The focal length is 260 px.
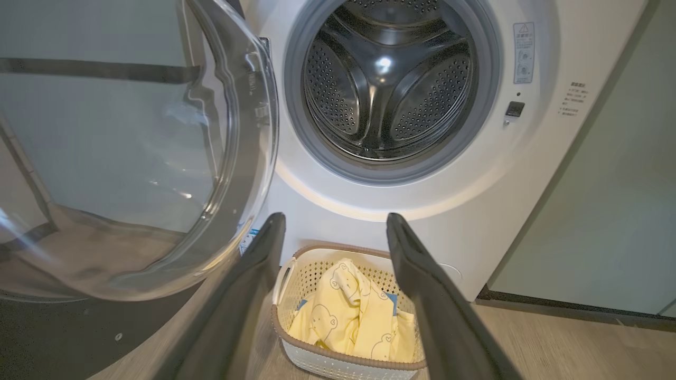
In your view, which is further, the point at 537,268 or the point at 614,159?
the point at 537,268

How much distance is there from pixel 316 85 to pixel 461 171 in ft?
0.969

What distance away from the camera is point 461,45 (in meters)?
0.357

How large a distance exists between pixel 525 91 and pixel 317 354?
518 millimetres

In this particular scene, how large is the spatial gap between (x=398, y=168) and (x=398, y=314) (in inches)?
11.81

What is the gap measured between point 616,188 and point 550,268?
20.9 cm

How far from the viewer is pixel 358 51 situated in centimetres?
39.9

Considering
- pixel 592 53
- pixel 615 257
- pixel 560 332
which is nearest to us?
pixel 592 53

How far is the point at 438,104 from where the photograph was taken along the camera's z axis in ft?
1.374

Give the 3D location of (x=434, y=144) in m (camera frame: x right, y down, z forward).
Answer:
(0.175, -0.069, 0.454)

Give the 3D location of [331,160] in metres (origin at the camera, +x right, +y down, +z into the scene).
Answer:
(-0.007, -0.045, 0.508)

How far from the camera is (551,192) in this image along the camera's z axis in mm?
437

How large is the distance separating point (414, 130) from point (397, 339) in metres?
0.403

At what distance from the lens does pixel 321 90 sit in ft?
1.425

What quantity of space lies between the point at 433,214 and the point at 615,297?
1.588 ft

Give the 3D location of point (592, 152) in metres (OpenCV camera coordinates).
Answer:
(0.403, -0.049, 0.387)

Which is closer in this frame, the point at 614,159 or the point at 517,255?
the point at 614,159

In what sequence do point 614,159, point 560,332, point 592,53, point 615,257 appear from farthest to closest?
point 560,332 → point 615,257 → point 614,159 → point 592,53

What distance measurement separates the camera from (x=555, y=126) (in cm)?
37.7

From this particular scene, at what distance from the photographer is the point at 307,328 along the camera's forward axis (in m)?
0.510

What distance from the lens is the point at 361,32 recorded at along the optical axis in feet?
1.239

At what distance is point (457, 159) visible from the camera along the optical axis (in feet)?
1.496
